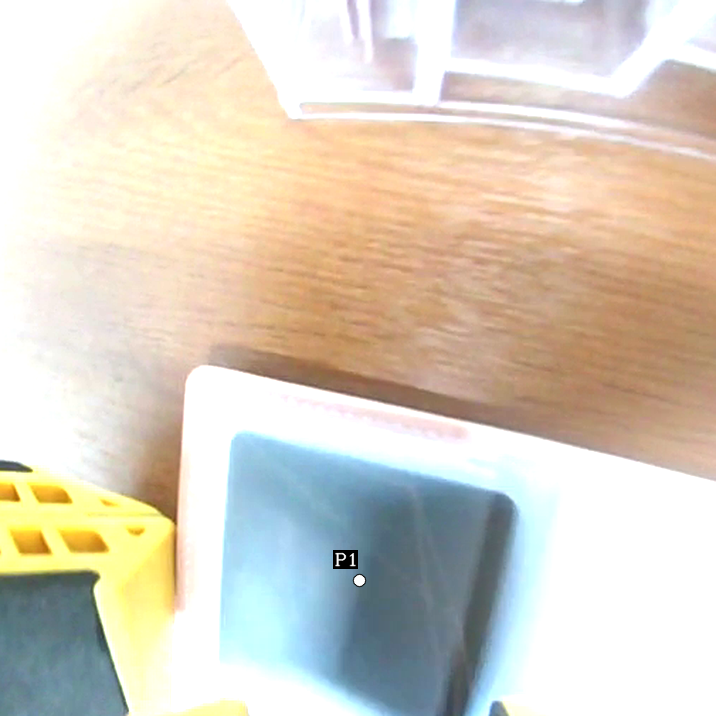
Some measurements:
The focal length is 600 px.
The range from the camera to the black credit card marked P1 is 11 centimetres.
